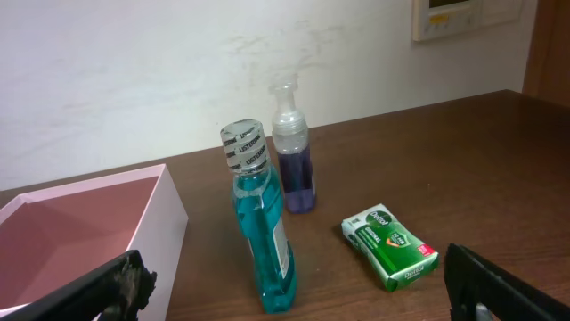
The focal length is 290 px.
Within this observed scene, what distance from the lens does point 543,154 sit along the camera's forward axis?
1.361 ft

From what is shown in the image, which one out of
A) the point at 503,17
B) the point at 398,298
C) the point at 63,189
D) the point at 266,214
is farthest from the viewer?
the point at 503,17

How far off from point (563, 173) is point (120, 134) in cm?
74.7

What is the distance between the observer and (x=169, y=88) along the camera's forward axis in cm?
56.8

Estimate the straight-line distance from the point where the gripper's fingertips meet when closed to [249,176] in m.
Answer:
0.123

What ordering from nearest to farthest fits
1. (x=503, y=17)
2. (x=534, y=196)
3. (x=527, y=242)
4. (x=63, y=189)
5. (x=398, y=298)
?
(x=398, y=298), (x=527, y=242), (x=534, y=196), (x=63, y=189), (x=503, y=17)

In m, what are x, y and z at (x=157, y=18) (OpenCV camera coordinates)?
(-0.222, -0.250, 0.509)

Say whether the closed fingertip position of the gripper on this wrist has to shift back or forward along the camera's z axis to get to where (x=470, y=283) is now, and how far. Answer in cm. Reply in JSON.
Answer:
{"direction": "back", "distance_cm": 1.7}

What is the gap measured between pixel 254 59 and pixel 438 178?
0.381 m

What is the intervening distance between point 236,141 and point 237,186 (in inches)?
1.56

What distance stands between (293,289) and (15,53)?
2.078ft

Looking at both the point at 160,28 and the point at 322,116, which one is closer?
the point at 160,28

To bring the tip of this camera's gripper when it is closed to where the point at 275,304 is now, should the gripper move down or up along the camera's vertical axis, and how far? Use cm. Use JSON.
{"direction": "down", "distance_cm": 9.6}

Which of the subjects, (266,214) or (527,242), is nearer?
(266,214)

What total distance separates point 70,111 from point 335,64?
0.536m

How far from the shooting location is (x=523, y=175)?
1.256 ft

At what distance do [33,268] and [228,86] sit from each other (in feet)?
1.347

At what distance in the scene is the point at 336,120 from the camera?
2.050ft

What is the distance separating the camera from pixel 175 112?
591 mm

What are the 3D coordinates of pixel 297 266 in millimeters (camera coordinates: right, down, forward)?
(16, 115, 312)

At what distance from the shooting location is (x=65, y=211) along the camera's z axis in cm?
38.5

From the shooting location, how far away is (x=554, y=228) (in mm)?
302

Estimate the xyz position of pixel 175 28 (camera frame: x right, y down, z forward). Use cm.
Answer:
(-19.4, -23.7, 51.8)

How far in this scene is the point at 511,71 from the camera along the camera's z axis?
1.971ft

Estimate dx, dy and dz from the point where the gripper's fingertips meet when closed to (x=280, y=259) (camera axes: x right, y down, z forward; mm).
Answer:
(-1, 49, 147)

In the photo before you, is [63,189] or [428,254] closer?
[428,254]

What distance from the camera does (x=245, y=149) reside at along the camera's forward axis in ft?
0.658
